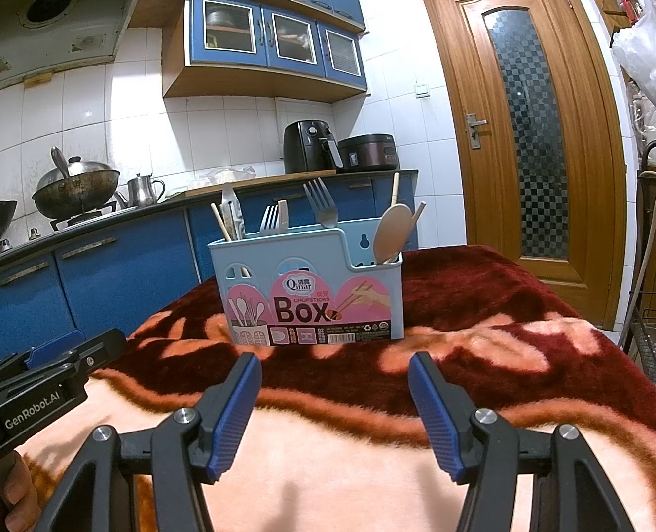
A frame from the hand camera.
<question>What's the range from the camera to the spot at pixel <325, 349>? Reply in plain English.</question>
<answer>The distance from the camera to the spot at pixel <325, 349> is 27.1 centimetres.</answer>
<question>distance camera the spot at pixel <341, 169>
Reply in plain English.</question>
<answer>From the lens, the spot at pixel <341, 169> is about 130.3 centimetres away.</answer>
<question>Depth-wise, which is further back, the spot at pixel <189, 110> or the spot at pixel <193, 313>? Reply in plain English.</question>
<answer>Ranking the spot at pixel <189, 110> and the spot at pixel <193, 313> by depth, the farther comes out as the spot at pixel <189, 110>.</answer>
<question>Which one is farther, camera-wise: the spot at pixel <423, 223> or the spot at pixel <370, 205>? Reply in plain English.</question>
<answer>Of the spot at pixel <423, 223> and the spot at pixel <370, 205>, the one farther from the camera is the spot at pixel <423, 223>.</answer>
<question>At what distance from the camera does the spot at pixel <295, 49> appear? Reply in plain English.</question>
<answer>The image puts the spot at pixel <295, 49> at a depth of 117.1 centimetres.</answer>
